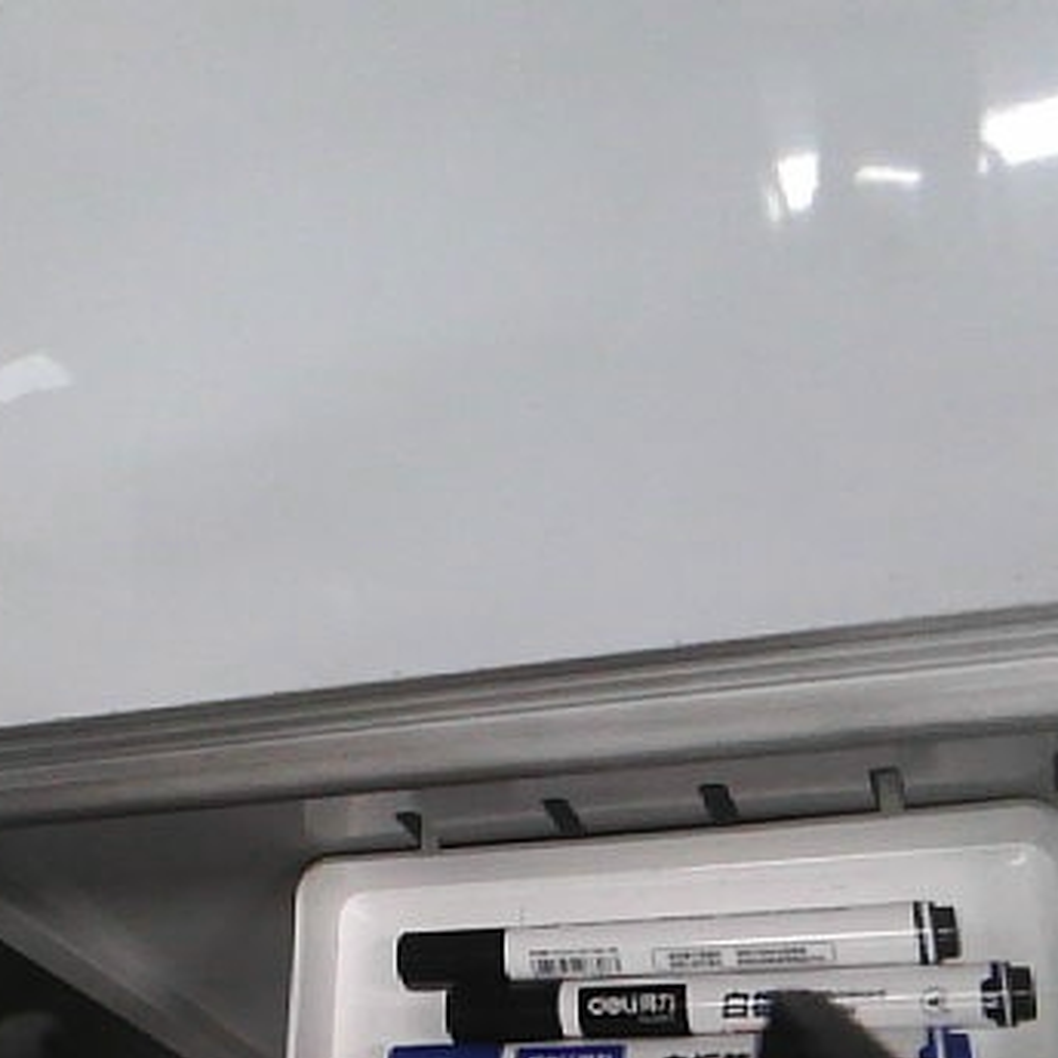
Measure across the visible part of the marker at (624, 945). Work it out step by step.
Actual size ~ 14.4 cm
Opposite edges: (397, 956), (956, 931)
Apparent size = sqrt((956 - 397)**2 + (956 - 931)**2) = 560 px
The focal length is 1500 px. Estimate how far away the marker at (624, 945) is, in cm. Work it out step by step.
Distance = focal length * actual size / apparent size = 1500 * 14.4 / 560 = 38.6 cm
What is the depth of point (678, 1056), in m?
0.375
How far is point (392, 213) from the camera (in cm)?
23.1
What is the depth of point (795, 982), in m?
0.371
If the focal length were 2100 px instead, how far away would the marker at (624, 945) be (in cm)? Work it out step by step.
Distance = focal length * actual size / apparent size = 2100 * 14.4 / 560 = 54.0 cm
